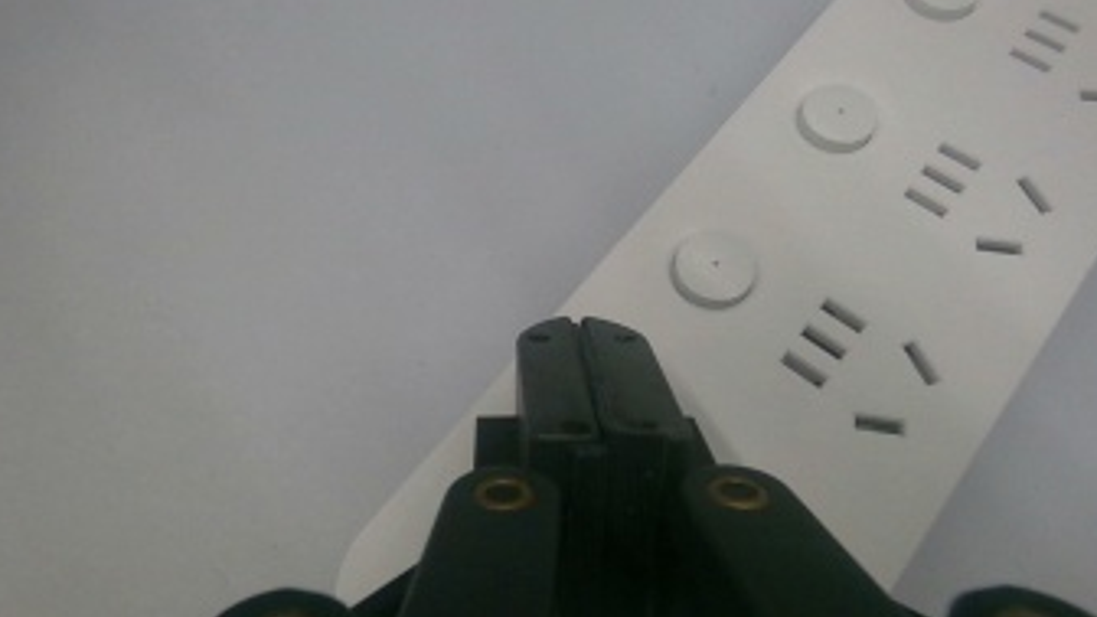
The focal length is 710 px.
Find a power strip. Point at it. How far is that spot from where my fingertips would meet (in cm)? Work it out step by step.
Where the fingertips would meet: at (554, 374), depth ~ 11.2 cm
Power strip: at (843, 275), depth ~ 12.6 cm
Ahead = object depth - fingertip depth = 12.6 - 11.2 = 1.4 cm
Right of the fingertips ~ 5.3 cm
Down from the fingertips ~ -1.7 cm
Distance = sqrt(ahead**2 + right**2 + down**2) = sqrt(1.4**2 + 5.3**2 + (-1.7)**2) = 5.7 cm
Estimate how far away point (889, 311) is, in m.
0.12
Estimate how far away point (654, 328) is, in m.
0.12
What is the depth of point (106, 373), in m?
0.16
